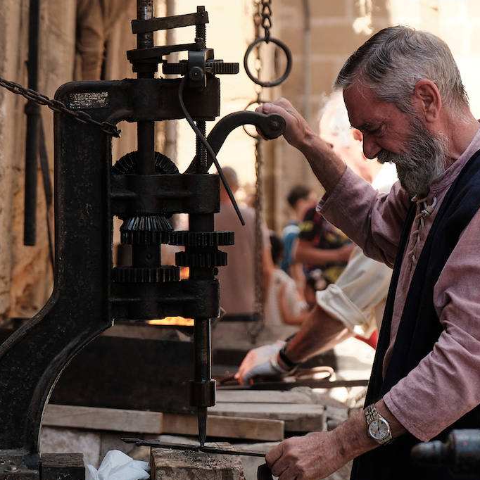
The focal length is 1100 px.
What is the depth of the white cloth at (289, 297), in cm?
692.2
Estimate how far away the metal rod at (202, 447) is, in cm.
239.6
